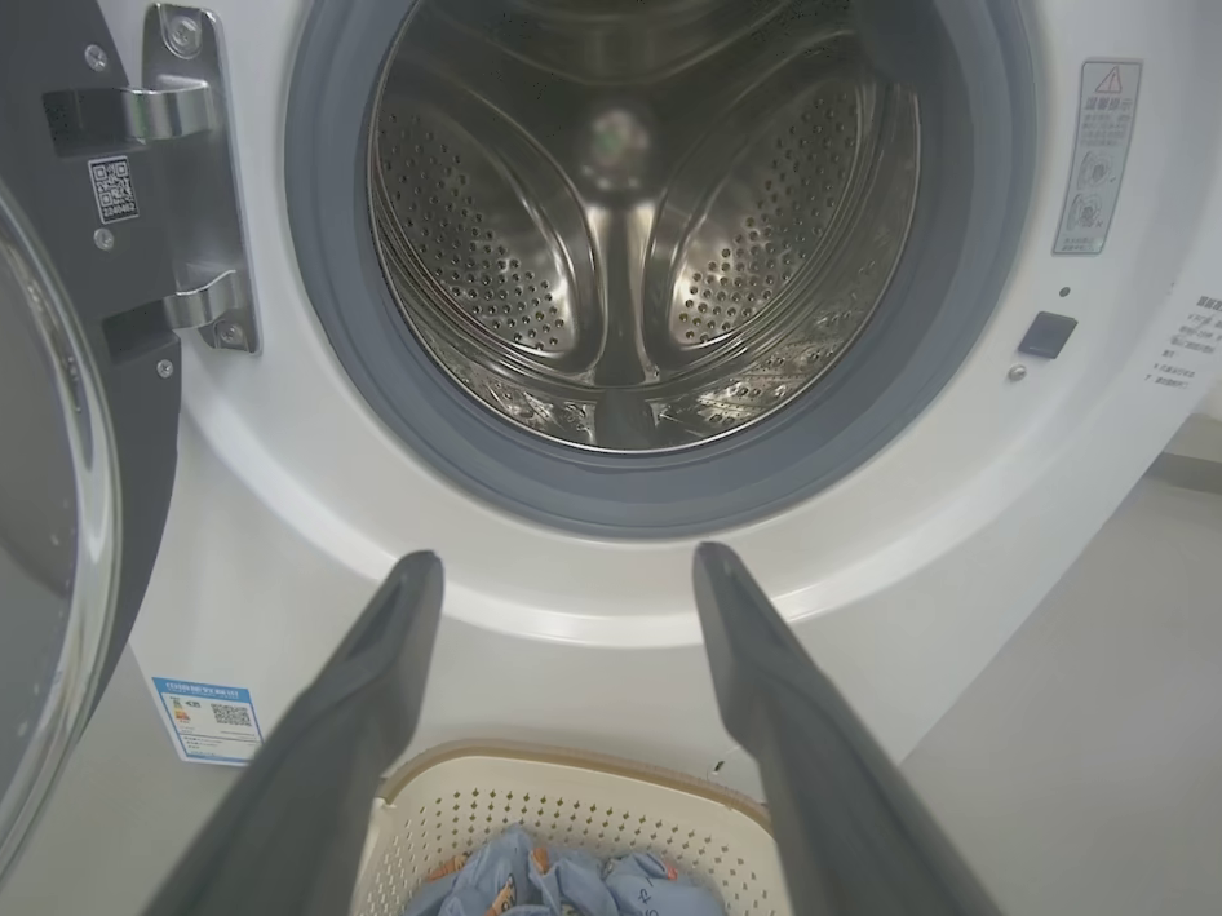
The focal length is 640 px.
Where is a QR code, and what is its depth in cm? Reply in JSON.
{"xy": [114, 189], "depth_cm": 21.2}
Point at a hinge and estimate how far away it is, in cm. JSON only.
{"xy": [198, 181], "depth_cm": 25.1}
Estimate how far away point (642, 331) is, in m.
0.652
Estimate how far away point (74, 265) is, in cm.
20.3
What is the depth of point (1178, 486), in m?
1.175
